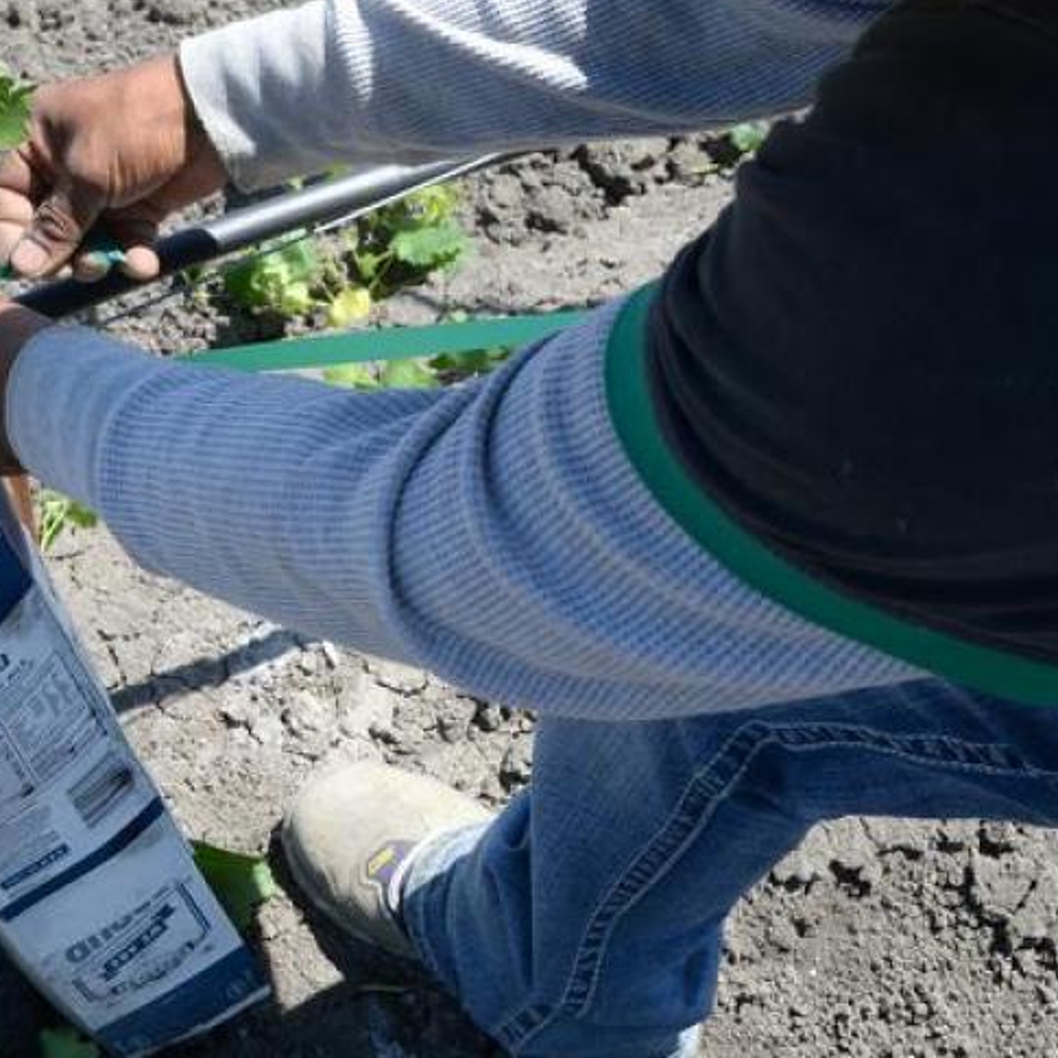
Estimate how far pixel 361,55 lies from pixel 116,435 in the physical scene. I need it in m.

~0.27 m

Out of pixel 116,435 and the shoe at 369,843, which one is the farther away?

The shoe at 369,843

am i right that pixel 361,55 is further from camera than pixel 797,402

Yes

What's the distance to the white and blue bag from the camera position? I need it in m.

~1.39 m

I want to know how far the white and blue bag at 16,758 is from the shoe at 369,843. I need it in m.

~0.25 m

